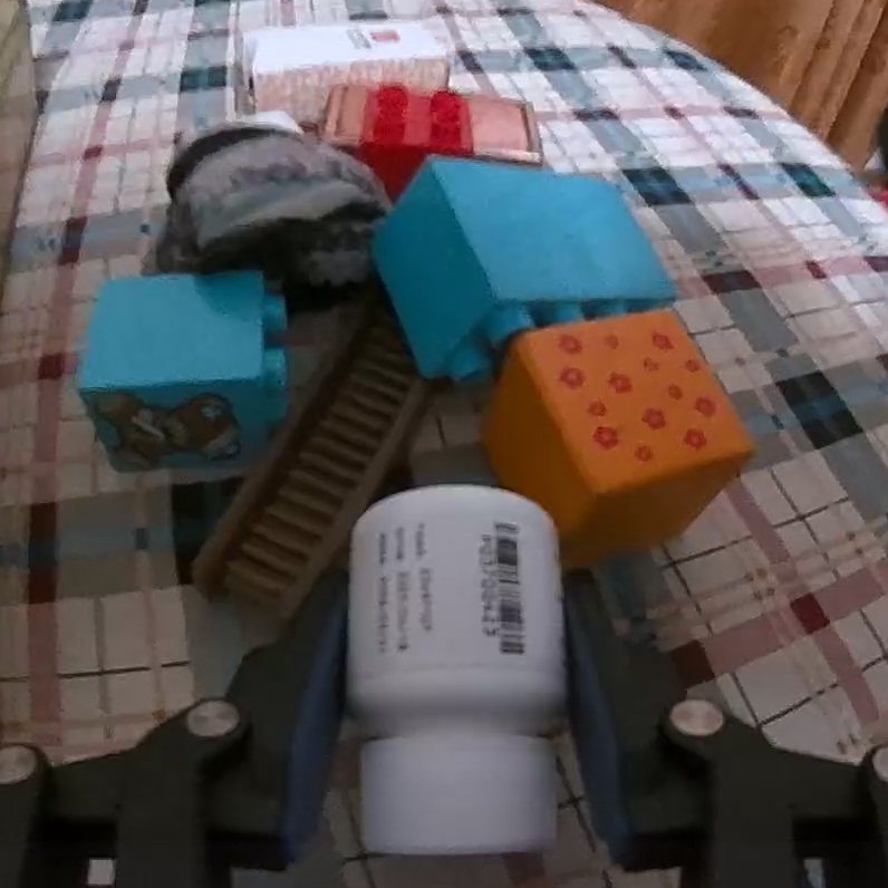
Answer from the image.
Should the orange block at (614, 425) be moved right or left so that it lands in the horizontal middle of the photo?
Left.
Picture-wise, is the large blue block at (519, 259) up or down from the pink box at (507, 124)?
Down.
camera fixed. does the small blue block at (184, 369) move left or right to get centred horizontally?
Right.
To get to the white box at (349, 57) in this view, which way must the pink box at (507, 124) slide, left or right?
Left.
